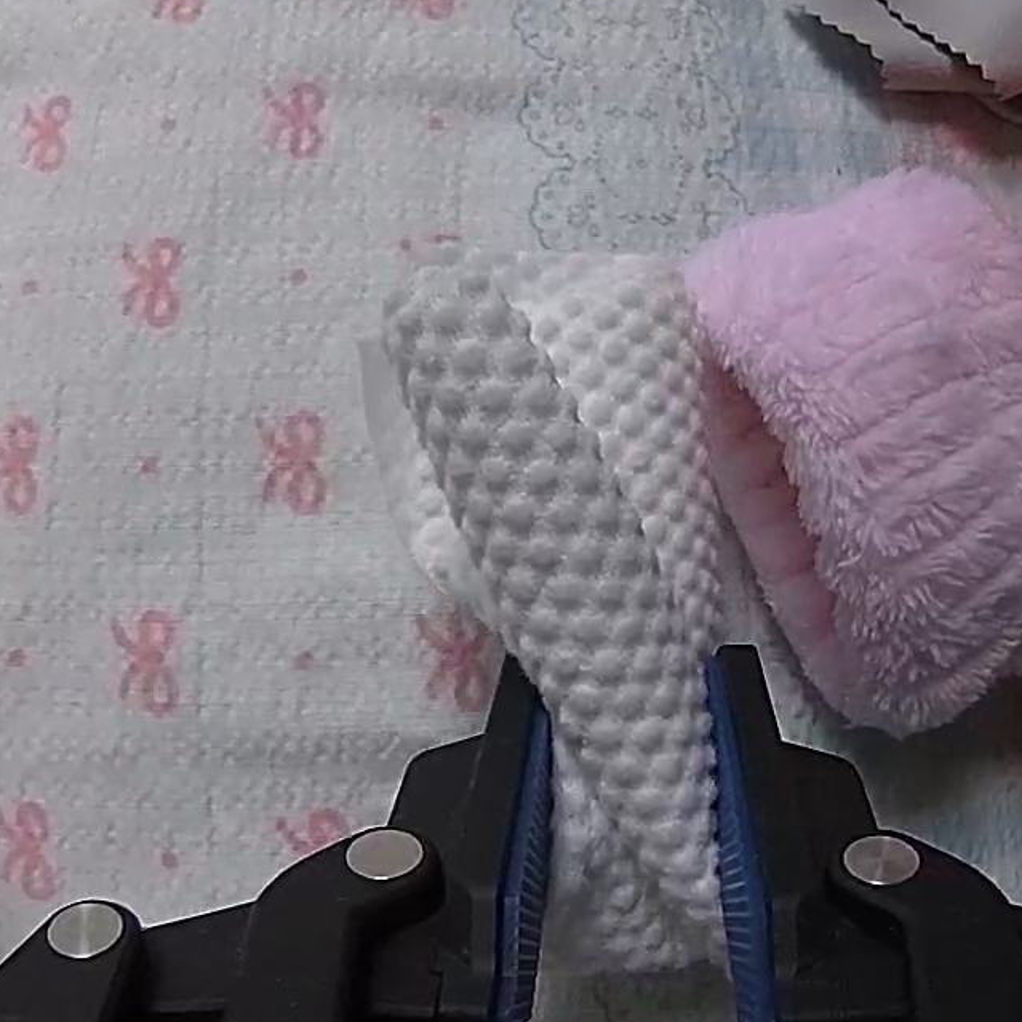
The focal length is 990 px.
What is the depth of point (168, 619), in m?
0.134
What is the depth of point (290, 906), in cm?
6.4
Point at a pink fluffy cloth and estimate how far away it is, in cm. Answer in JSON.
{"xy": [922, 493], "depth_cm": 11.5}
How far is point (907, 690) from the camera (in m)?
0.124
